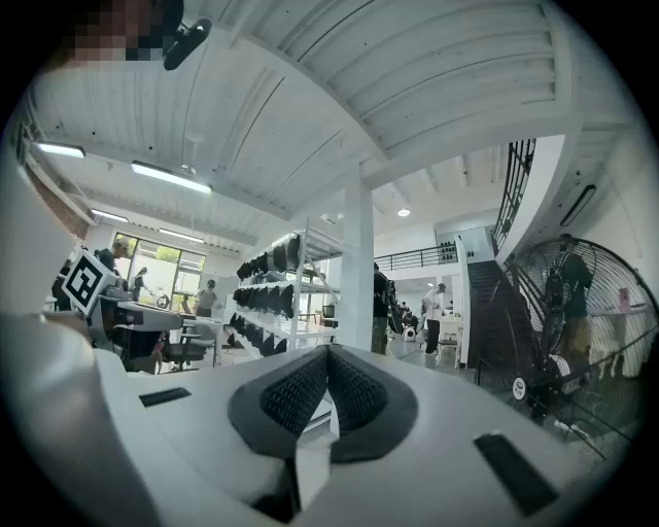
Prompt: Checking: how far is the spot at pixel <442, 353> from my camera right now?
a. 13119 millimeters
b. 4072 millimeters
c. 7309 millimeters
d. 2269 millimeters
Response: d

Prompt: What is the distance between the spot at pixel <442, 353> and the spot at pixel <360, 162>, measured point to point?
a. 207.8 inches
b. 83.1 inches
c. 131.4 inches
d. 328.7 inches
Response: c

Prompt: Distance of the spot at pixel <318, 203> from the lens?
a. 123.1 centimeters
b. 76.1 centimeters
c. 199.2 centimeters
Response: c

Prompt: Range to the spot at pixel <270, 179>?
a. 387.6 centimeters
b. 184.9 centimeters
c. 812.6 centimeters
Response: b

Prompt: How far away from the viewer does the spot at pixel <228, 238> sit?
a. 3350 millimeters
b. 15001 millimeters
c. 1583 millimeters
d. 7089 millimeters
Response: a

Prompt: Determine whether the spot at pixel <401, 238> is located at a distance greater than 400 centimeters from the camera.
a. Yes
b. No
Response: a

